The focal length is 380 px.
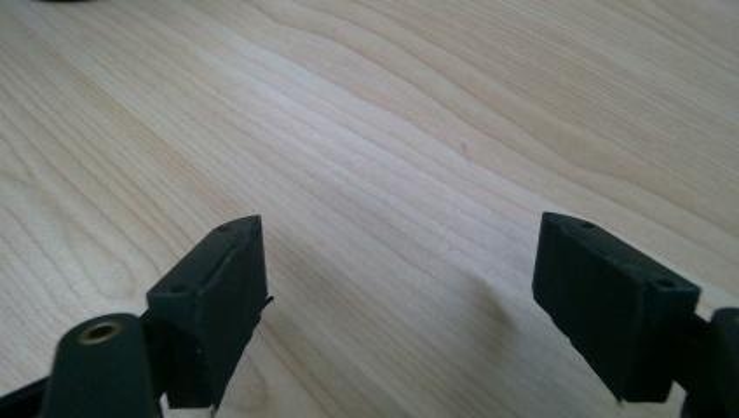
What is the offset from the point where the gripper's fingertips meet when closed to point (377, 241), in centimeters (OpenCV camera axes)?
(-0.6, 0.4, 0.8)

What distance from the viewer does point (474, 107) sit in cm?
14.6

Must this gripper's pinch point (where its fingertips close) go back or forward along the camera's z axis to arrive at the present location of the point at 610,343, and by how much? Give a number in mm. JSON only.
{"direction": "back", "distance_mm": 43}

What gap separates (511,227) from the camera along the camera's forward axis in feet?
0.410

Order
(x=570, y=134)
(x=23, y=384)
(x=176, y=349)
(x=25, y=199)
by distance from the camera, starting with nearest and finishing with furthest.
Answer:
(x=176, y=349) < (x=23, y=384) < (x=25, y=199) < (x=570, y=134)

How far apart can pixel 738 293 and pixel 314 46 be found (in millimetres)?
172

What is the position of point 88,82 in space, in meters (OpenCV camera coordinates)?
(-0.106, -0.048, 0.142)

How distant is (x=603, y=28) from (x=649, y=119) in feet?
0.167

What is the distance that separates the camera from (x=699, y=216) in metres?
0.131

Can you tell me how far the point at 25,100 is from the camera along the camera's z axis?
13.7 centimetres

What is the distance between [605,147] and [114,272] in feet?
0.566

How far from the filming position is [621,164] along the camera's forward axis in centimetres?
13.8

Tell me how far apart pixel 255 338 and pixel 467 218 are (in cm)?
7.5

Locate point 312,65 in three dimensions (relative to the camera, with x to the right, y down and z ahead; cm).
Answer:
(-2.2, -5.7, 15.1)

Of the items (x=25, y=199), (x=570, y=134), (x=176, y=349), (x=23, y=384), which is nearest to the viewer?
(x=176, y=349)

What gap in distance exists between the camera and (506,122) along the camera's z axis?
0.144 metres

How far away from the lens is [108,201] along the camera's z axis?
0.400ft

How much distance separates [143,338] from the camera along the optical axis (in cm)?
5.7

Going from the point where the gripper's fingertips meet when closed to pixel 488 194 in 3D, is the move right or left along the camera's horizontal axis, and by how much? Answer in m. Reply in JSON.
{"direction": "right", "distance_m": 0.032}

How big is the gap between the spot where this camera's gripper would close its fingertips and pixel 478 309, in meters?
0.034

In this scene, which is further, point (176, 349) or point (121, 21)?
point (121, 21)

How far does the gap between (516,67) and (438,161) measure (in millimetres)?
60

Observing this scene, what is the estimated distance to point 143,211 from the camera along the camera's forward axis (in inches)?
4.76

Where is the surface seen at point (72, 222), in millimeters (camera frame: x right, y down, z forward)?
(-93, 4, 118)

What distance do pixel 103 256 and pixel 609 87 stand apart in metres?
0.194

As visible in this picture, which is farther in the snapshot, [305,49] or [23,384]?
[305,49]

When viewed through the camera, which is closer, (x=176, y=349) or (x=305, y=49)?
(x=176, y=349)
